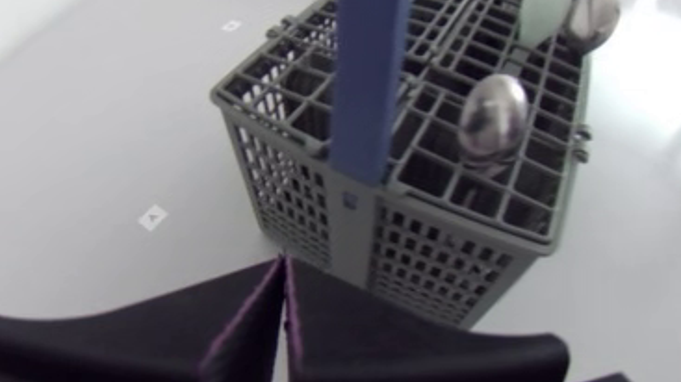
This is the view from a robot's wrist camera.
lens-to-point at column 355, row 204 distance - 15.4 cm
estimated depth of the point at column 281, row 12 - 41.7 cm
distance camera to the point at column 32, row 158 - 30.2 cm
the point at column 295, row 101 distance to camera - 17.4 cm
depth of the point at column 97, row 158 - 30.2 cm
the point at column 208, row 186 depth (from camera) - 28.7 cm
